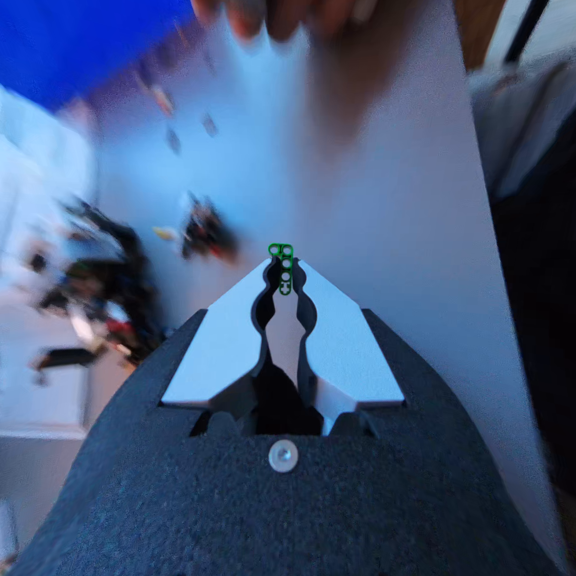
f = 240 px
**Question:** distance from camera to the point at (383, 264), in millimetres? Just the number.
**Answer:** 155

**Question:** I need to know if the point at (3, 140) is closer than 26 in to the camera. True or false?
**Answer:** true

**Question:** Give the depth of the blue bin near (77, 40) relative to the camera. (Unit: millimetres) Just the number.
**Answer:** 268

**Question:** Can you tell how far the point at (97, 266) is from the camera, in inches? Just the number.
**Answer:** 7.6

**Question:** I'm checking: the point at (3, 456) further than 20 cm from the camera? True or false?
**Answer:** true

